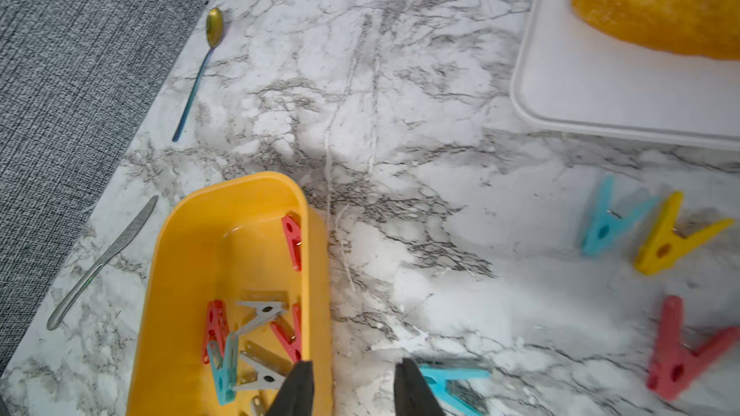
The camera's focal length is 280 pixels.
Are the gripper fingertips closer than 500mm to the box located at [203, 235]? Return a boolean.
true

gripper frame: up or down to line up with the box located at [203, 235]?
down

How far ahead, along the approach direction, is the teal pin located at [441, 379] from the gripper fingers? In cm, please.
7.1cm

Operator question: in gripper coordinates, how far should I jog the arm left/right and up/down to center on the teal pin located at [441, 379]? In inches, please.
2.4in to the right / 3.9in down

